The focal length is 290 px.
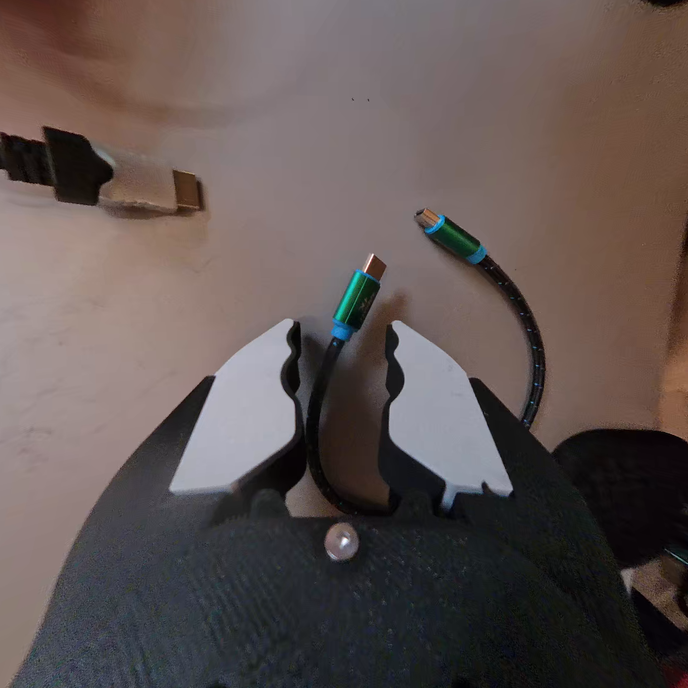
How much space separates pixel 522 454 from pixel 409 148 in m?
0.153

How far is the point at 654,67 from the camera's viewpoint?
0.601 feet

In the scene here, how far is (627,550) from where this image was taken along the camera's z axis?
0.812 ft

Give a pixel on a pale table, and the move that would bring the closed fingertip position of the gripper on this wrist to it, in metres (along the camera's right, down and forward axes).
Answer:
(372,149), offset (0.015, -0.089, 0.002)

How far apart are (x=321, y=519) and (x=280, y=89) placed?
168 millimetres

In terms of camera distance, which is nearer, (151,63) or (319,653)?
(319,653)

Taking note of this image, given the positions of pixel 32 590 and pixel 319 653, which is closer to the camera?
pixel 319 653

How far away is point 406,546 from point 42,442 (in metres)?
0.166

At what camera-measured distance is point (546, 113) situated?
0.554 ft

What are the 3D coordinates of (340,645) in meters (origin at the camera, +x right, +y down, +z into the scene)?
(0.000, 0.041, 0.039)

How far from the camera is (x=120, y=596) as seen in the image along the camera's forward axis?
0.043 meters

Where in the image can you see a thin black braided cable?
[316,417]

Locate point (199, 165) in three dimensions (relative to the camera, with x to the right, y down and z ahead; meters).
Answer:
(-0.064, -0.078, 0.127)

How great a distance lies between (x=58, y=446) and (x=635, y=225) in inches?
14.53

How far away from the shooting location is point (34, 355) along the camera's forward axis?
0.122 m

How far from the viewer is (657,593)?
141.3 centimetres

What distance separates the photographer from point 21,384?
0.403 feet

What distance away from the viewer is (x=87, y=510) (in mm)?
139

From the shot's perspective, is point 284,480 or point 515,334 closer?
point 284,480
